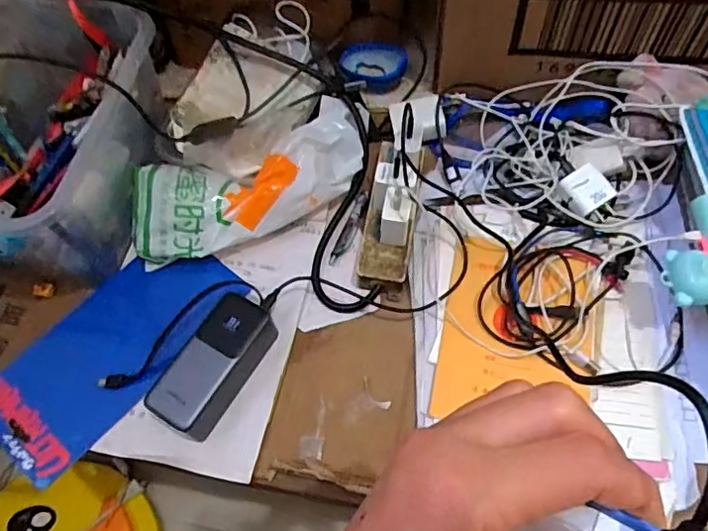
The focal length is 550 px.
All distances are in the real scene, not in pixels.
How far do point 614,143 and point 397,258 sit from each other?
260mm

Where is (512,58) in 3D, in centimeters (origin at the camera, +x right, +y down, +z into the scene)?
(18.3, -23.9, 64.0)

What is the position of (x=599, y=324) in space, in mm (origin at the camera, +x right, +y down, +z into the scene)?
(231, 55, 521)

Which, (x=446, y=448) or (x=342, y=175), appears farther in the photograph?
(x=342, y=175)

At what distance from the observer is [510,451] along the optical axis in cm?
16.6

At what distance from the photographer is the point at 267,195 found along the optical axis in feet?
1.872

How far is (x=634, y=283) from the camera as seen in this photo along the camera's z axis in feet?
1.789

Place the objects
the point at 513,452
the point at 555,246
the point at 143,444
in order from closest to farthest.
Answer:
the point at 513,452 → the point at 143,444 → the point at 555,246

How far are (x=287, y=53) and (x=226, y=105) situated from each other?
9.9 centimetres

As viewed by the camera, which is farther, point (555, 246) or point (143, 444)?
point (555, 246)

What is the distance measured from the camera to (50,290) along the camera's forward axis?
58.8 cm

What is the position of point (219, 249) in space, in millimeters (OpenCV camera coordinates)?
(-139, -17, 572)

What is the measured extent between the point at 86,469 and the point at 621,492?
2.757ft

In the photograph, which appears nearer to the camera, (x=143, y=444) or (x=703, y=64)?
(x=143, y=444)

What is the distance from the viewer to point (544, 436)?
169mm

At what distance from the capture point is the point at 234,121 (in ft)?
1.916

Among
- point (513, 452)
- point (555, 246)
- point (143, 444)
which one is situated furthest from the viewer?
point (555, 246)

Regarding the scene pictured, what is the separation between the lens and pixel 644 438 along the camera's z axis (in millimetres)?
468

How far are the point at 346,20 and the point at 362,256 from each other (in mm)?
328

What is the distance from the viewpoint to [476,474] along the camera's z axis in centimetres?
15.8

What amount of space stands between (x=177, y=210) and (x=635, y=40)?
0.518m

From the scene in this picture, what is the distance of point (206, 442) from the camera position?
0.510 m

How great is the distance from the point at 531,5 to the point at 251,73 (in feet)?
1.036
